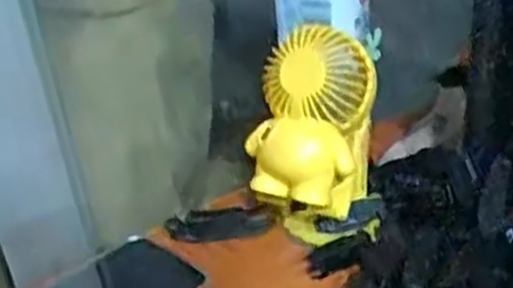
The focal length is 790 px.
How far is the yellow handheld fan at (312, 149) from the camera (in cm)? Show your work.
Opposite edges: (309, 25), (313, 247)
Real size ≈ 14.3 cm
Size in pixels = √((313 - 309)² + (247 - 25)²) = 222 px
Distance from the camera = focal length × real size / size in pixels = 790 × 14.3 / 222 = 50.9 cm
